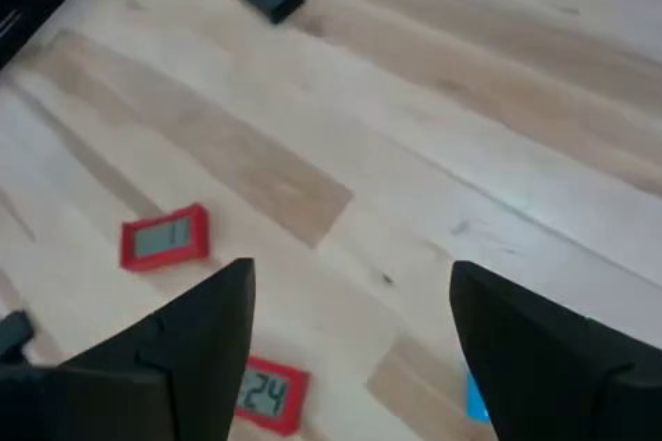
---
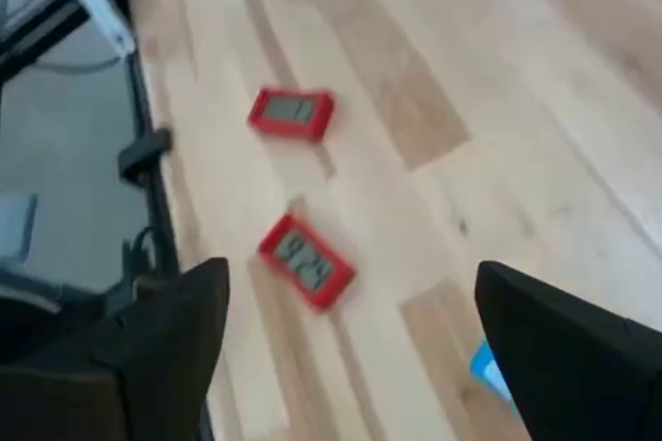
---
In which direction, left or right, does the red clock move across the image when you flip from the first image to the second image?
Right.
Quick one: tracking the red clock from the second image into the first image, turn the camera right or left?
Left.
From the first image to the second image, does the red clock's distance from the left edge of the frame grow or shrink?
Grow.
